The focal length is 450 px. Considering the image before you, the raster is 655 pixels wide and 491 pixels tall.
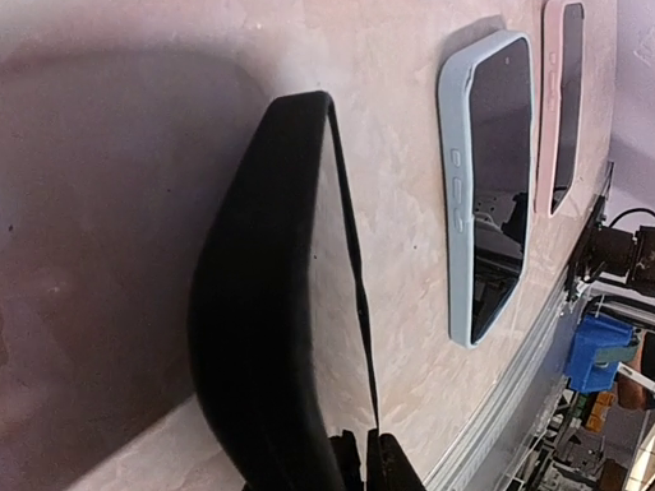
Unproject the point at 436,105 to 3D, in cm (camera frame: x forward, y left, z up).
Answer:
(15.3, -3.9, 5.0)

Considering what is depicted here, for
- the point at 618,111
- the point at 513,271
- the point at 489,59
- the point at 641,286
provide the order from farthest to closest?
the point at 618,111
the point at 641,286
the point at 513,271
the point at 489,59

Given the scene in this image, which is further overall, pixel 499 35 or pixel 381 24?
pixel 499 35

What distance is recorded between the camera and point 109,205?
76mm

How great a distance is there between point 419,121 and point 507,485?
80.7 centimetres

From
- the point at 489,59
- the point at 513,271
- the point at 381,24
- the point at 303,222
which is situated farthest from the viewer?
the point at 513,271

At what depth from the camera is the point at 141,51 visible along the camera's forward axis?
0.07 metres

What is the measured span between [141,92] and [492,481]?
64.5 cm

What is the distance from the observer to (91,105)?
6.8 cm

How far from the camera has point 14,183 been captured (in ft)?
0.20

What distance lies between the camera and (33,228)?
6.6 cm

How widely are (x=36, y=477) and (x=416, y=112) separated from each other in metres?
0.15

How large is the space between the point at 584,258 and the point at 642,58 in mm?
354

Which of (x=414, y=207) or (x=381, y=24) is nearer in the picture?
(x=381, y=24)

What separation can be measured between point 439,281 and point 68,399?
6.16 inches

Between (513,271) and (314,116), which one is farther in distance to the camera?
(513,271)

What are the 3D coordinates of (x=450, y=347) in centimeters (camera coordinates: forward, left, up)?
(23.2, -6.5, -5.5)

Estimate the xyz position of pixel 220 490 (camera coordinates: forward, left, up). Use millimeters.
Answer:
(121, 32, -75)

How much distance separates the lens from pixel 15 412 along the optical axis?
6.9cm

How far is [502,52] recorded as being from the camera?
6.33 inches

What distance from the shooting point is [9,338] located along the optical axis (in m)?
0.07

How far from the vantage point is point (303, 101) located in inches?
3.22

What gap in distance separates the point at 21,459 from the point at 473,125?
169 mm
